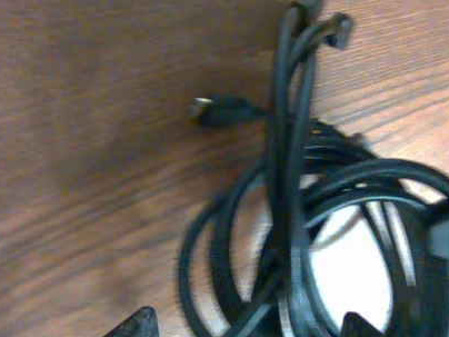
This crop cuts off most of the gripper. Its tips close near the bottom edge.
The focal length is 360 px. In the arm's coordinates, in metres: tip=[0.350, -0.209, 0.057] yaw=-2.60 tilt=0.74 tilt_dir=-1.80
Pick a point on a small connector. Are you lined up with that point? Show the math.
Small connector: pixel (219, 111)
Where the gripper would land if it went straight down: (165, 285)
Gap right in the picture: about 0.023 m
Gap up in the picture: about 0.079 m
Picture right, in the arm's axes = (cos(yaw), sin(yaw)) = (cos(-2.60), sin(-2.60)) = (-0.857, -0.516)
Picture up, in the arm's axes = (-sin(yaw), cos(yaw)) = (0.516, -0.857)
Move = gap right * picture right + gap up * picture up = 0.023 * (-0.857, -0.516) + 0.079 * (0.516, -0.857) = (0.021, -0.080) m
New position = tip + move = (0.350, -0.209) + (0.021, -0.080) = (0.371, -0.289) m
Distance to move = sqrt(0.021^2 + (-0.080)^2) = 0.083 m
Lined up (within 0.02 m)? 0.083 >= 0.02, so no
